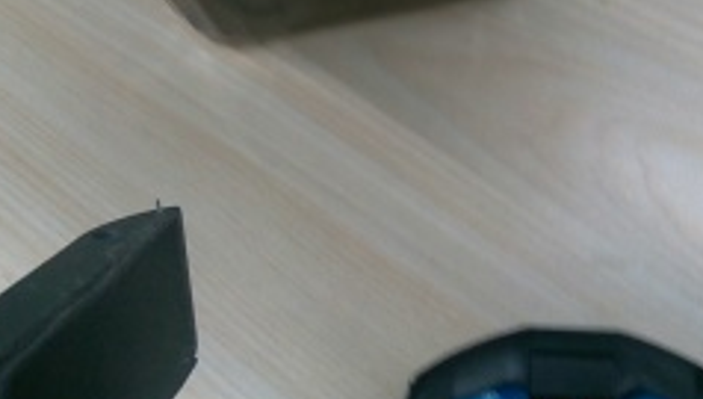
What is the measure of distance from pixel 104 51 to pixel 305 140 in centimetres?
8.0

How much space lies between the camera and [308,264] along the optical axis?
182 mm

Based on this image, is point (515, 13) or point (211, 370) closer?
point (211, 370)

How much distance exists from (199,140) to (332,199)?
4.7cm

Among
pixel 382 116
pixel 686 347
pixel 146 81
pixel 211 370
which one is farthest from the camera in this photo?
pixel 146 81

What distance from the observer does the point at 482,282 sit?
0.561ft

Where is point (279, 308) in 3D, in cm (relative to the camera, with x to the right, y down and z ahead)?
(-1.9, 2.9, 17.9)

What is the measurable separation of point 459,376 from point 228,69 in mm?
129

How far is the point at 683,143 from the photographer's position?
0.577 ft

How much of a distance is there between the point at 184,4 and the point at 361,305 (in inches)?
3.99

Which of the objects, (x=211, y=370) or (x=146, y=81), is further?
(x=146, y=81)

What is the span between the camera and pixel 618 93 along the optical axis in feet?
0.61

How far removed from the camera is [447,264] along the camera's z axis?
175 mm

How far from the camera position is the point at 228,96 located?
21.0 centimetres

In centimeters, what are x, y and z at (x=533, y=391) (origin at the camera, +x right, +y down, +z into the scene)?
(3.7, 3.9, 12.7)

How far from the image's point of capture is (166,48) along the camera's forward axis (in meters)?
0.22

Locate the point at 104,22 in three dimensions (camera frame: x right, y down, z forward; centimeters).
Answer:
(-8.3, -6.1, 23.1)

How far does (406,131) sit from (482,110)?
0.080 ft

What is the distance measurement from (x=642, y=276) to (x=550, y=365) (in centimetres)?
5.2

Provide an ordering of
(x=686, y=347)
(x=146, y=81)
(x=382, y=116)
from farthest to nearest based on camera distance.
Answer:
(x=146, y=81) → (x=382, y=116) → (x=686, y=347)

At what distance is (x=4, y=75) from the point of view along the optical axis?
0.23 m

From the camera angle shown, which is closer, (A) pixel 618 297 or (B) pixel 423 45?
(A) pixel 618 297

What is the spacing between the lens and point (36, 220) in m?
0.20
